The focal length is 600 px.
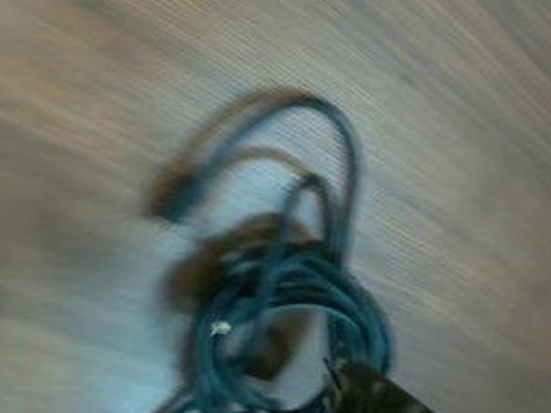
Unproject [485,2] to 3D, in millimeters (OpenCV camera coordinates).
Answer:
(102, -102, 318)

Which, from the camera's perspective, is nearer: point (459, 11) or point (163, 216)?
point (163, 216)

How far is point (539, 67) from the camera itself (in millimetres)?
356

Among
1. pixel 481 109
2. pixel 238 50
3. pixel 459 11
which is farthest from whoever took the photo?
pixel 481 109

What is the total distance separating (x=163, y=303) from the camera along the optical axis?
0.28 meters

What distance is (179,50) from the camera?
0.785ft

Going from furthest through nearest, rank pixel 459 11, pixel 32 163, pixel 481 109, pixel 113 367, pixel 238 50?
pixel 481 109 > pixel 459 11 > pixel 113 367 > pixel 238 50 > pixel 32 163

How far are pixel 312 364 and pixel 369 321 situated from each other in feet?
0.17

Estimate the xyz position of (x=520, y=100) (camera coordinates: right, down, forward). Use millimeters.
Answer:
(131, -59, 359)

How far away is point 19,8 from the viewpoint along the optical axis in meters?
0.20

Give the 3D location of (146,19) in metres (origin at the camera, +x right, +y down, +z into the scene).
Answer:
(-0.051, -0.074, 0.227)

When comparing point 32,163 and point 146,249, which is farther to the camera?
point 146,249

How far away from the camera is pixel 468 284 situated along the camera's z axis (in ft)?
1.32

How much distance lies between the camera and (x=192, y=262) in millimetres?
284

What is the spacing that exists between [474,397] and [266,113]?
11.30 inches

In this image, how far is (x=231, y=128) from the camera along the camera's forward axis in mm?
267

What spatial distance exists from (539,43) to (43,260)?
0.925 ft

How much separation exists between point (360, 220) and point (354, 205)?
1.1cm

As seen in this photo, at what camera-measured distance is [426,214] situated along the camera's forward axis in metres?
0.35

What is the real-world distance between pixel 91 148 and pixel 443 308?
0.25 m

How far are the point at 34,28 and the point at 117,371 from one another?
6.59 inches

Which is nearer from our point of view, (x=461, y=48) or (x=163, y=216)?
(x=163, y=216)

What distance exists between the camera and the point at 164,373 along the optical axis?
30.1cm
